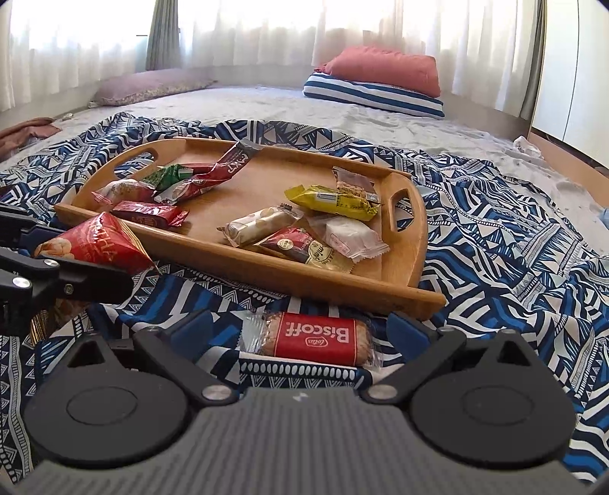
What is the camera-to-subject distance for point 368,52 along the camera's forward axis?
107.8 centimetres

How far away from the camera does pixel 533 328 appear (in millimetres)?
148

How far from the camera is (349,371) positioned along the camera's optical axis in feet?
0.444

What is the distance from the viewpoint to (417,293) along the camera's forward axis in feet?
0.560

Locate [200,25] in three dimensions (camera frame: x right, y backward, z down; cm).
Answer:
(-62.3, -128.9, -134.2)

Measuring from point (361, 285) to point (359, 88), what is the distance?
112.6 centimetres

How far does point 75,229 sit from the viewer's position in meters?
0.119

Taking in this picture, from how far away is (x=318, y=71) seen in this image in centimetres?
118.1

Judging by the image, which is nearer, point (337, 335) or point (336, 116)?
point (337, 335)

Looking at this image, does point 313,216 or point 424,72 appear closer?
point 313,216

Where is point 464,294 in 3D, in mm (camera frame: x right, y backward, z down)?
(132, -200, 41)

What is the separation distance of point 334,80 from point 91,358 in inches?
50.02

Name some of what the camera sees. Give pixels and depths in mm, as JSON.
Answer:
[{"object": "Biscoff biscuit pack", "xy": [316, 337], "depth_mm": 156}]

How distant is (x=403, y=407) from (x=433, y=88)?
132.0cm

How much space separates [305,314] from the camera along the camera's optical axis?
6.87 inches

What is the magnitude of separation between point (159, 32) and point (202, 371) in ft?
6.212

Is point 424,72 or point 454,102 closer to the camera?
point 424,72

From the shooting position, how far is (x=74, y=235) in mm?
113
